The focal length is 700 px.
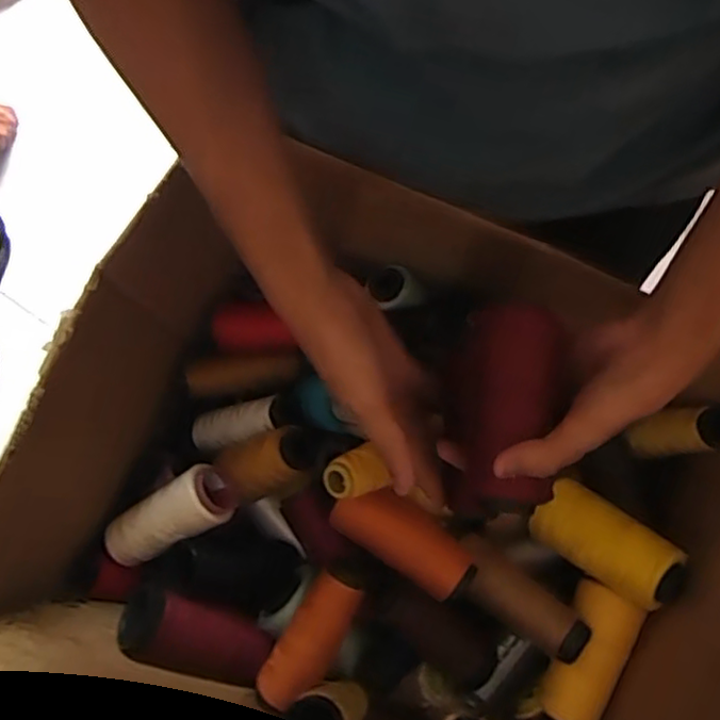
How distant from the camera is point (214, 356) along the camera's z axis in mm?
578

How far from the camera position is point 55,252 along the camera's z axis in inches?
52.85

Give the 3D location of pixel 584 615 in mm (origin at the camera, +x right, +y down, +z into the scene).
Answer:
(164, 187, 510)

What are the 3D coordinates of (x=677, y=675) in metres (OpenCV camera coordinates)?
(0.205, 0.204, 0.449)

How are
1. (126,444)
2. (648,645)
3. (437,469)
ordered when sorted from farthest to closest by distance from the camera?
(126,444)
(648,645)
(437,469)

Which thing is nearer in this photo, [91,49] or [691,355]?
[691,355]

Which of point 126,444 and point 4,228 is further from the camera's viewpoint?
point 4,228

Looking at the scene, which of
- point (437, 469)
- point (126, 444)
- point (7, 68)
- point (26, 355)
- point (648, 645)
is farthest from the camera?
point (7, 68)

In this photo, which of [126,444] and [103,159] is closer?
[126,444]

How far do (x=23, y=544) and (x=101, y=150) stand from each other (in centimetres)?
113.6

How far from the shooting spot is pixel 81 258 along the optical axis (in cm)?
138.2

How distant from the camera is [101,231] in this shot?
142.7 centimetres

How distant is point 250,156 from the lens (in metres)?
0.337

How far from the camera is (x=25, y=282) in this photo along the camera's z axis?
1270mm

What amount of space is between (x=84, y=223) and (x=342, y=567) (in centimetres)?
113.8

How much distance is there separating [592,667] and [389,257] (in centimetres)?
33.3

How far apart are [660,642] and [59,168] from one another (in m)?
1.347

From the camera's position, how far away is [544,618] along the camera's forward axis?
1.626ft

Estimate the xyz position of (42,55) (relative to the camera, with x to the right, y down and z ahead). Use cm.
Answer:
(-63.0, -60.2, 137.8)

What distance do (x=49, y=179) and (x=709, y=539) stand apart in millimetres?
1323

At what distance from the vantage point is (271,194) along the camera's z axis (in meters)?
0.344

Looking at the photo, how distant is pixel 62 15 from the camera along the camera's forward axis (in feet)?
4.565

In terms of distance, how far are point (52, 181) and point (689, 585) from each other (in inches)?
52.12
